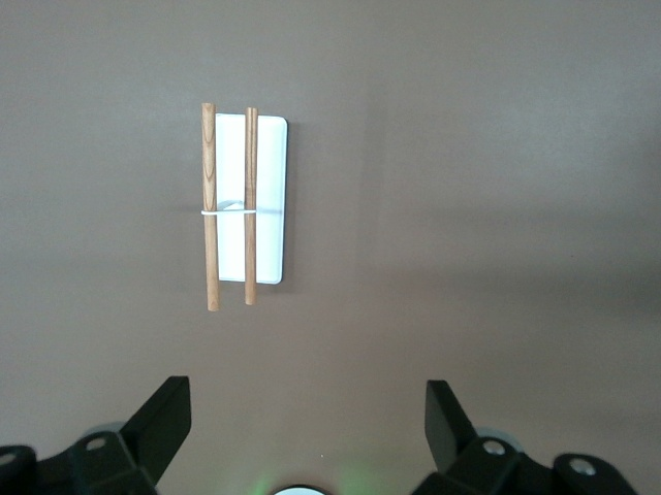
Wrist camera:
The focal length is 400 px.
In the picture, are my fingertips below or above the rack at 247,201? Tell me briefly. The fingertips appear below the rack at 247,201 in the picture.
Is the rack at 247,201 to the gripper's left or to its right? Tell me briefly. Should be left.
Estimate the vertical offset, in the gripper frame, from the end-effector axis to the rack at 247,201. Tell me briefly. The rack at 247,201 is 9.5 cm up.
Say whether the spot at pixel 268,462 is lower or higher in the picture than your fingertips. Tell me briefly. In the picture, the spot at pixel 268,462 appears lower than the fingertips.
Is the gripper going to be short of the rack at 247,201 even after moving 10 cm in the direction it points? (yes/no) Yes.
